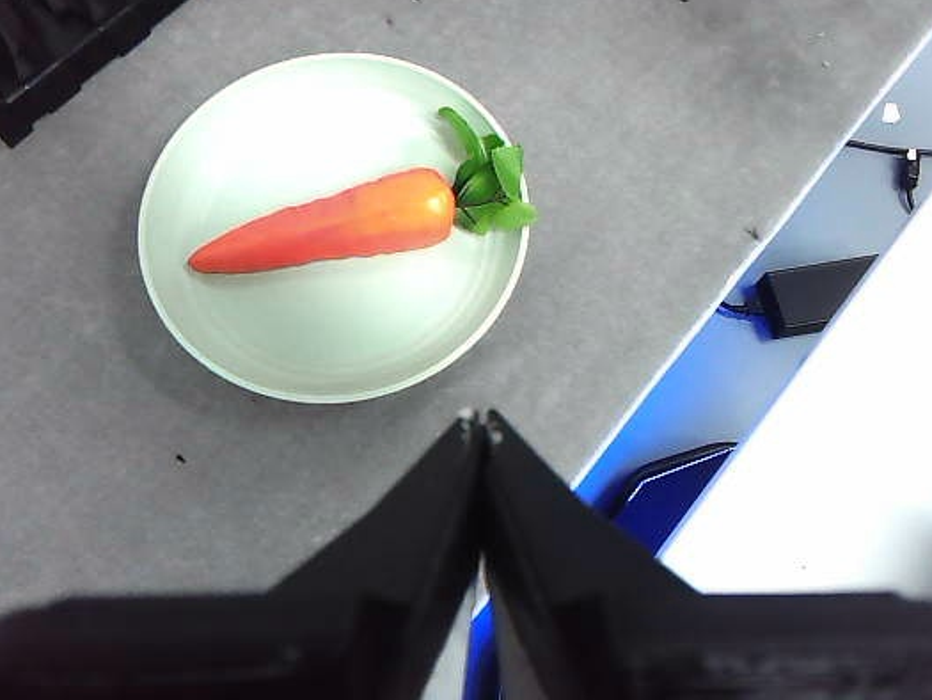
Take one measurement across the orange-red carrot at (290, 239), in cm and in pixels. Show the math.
Real size: about 14.0 cm
Edges: (191, 264), (455, 199)
Apparent size = sqrt((455 - 191)^2 + (264 - 199)^2) = 272 px
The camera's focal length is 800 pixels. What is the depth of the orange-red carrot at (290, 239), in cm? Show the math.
Distance from the camera = focal length * real size / apparent size = 800 * 14.0 / 272 = 41.2 cm
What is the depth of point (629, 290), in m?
0.431
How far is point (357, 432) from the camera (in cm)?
40.1
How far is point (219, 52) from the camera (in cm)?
48.7
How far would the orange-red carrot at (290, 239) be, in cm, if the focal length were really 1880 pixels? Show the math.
Distance from the camera = focal length * real size / apparent size = 1880 * 14.0 / 272 = 96.8 cm
